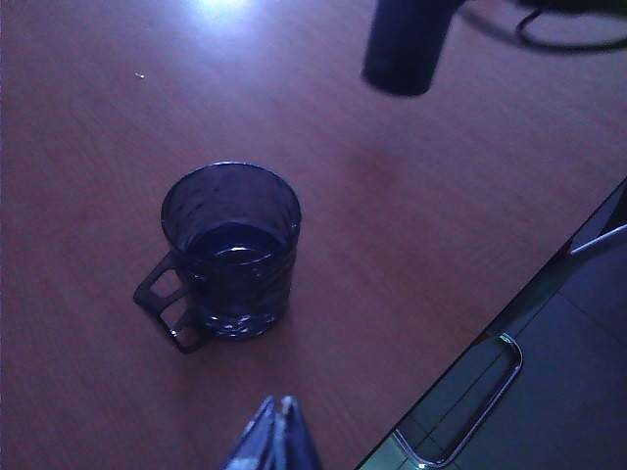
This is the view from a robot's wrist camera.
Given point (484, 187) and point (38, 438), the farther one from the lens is point (484, 187).
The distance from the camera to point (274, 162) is 16.3 inches.
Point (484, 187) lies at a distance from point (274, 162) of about 7.8 inches.
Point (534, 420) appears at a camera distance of 43.1 inches.
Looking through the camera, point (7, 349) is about 11.3 inches away.
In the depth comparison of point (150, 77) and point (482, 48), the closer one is point (150, 77).
